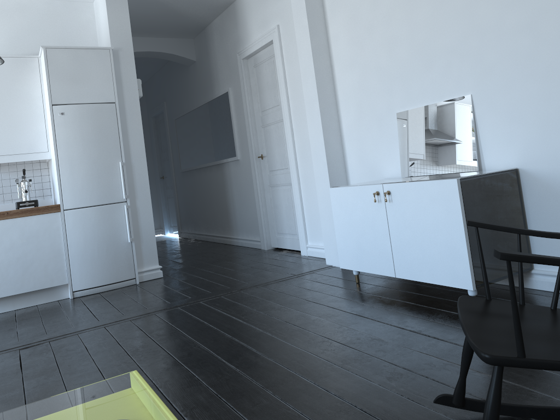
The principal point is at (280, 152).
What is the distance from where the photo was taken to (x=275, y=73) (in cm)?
542

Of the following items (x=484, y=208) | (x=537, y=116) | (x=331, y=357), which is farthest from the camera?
(x=484, y=208)

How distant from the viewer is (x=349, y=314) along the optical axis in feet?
9.45

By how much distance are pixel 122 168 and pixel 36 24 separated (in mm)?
1885

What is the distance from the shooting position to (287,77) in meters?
5.11

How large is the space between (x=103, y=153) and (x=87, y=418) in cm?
452

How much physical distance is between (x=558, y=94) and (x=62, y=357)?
3180 millimetres

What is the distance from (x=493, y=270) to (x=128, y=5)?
748cm

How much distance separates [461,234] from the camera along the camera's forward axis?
2.65 m

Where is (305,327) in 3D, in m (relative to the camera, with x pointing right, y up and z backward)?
(0.15, -1.00, -2.74)

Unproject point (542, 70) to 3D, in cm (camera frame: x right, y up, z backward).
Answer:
(150, 47, -275)

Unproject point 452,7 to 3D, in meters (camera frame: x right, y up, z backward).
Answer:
(1.16, 0.97, -3.23)

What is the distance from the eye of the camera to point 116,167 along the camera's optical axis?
474 cm

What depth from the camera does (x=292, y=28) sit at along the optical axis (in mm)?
4932

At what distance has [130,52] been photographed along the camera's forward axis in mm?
5010

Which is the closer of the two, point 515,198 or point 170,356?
point 170,356

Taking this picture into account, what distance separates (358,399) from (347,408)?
75mm

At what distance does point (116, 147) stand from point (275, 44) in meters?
1.98

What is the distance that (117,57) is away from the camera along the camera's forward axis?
494cm

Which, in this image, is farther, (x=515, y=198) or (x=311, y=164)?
(x=515, y=198)

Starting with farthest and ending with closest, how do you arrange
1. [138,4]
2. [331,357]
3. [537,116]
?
1. [138,4]
2. [537,116]
3. [331,357]

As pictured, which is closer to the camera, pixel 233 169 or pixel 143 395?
pixel 233 169

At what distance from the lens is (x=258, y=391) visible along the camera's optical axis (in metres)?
1.99
